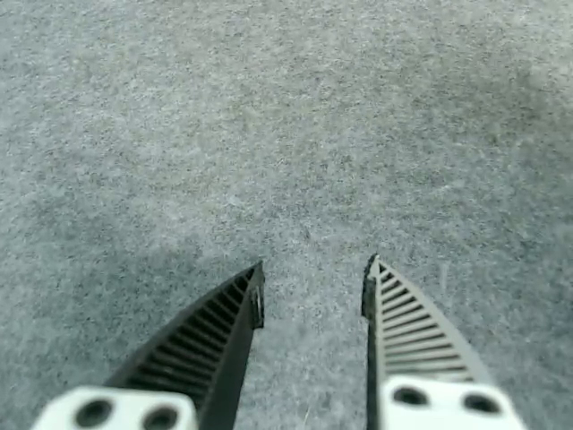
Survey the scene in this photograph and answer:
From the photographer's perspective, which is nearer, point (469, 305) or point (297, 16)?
point (469, 305)

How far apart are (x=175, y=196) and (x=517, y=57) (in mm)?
227

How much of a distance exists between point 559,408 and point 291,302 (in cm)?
11.4

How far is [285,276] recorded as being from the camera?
0.631 ft

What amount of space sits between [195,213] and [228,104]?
0.260 ft

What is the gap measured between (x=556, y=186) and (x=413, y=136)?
7.6cm

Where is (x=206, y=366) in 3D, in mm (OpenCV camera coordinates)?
(-18, 35, 92)

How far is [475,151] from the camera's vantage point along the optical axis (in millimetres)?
222

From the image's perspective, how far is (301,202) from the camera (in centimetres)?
21.3

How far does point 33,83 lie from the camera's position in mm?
274

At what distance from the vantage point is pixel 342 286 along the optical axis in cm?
18.8

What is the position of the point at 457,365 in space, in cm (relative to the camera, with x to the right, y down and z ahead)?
(3.6, 3.2, 8.5)

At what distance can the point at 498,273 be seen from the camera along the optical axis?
0.187m

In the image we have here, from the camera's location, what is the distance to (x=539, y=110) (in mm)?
232

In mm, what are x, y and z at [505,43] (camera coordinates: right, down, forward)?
(143, -111, 263)

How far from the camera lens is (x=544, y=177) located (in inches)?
8.28

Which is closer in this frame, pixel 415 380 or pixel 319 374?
pixel 415 380

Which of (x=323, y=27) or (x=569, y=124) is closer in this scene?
(x=569, y=124)

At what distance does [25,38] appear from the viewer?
0.301 metres

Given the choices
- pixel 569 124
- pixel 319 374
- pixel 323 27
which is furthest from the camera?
pixel 323 27

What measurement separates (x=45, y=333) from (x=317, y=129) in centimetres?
17.4

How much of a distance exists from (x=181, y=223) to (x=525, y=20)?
0.867 ft

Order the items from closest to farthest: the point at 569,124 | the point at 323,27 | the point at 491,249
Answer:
the point at 491,249 < the point at 569,124 < the point at 323,27
